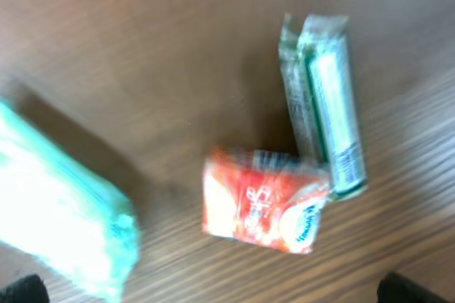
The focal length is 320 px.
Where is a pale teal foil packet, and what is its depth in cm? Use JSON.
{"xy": [26, 195], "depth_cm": 16.4}
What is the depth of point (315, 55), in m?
0.163
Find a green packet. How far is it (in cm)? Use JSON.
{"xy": [313, 43], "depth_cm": 16.2}
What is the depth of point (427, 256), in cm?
27.0
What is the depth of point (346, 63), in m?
0.199
